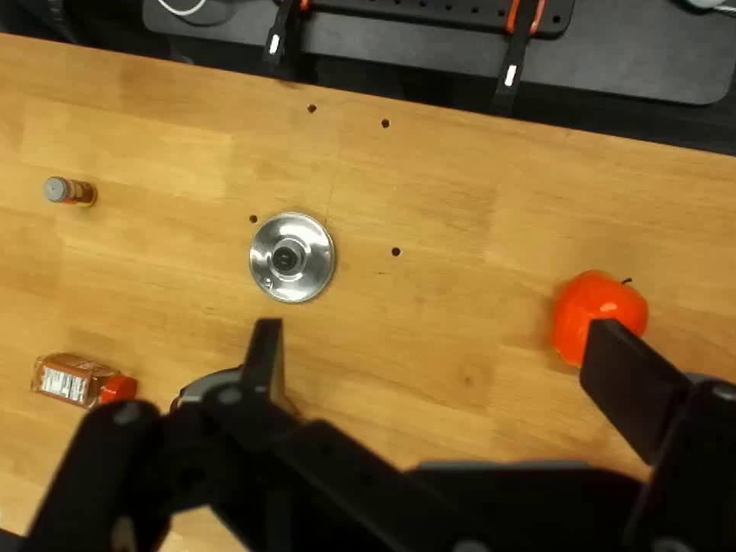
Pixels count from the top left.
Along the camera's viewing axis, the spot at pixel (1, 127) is 653mm out.
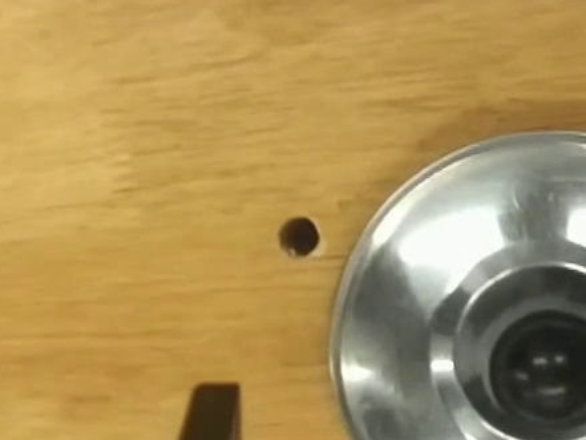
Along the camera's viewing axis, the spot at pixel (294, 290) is 231mm out.
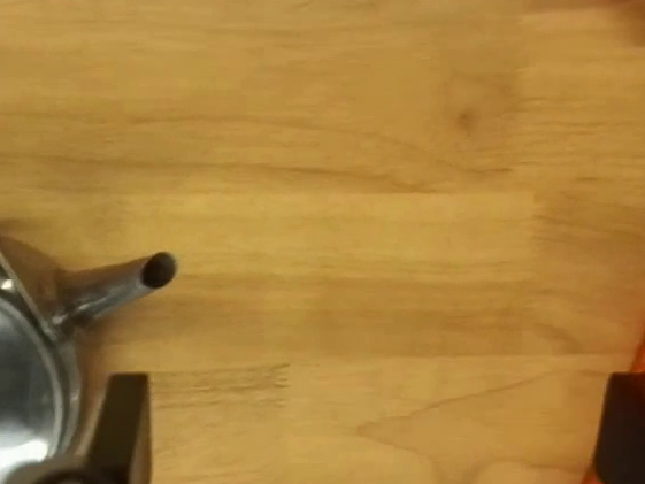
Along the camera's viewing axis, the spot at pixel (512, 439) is 417mm out.
